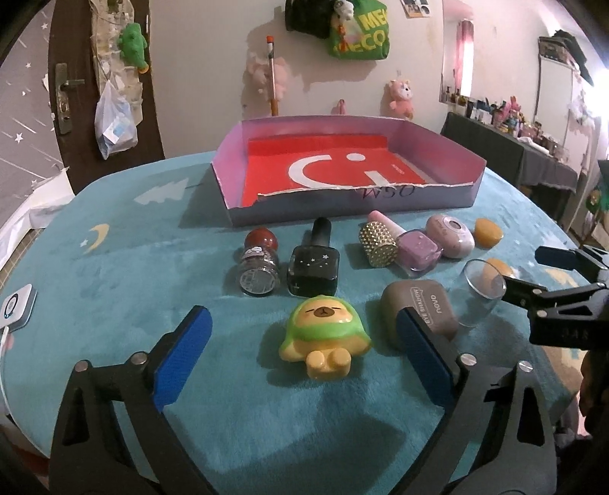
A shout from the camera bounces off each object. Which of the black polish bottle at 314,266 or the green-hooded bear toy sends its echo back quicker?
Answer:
the green-hooded bear toy
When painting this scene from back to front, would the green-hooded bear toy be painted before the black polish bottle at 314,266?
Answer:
no
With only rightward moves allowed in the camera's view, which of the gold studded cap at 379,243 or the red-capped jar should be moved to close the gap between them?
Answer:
the red-capped jar
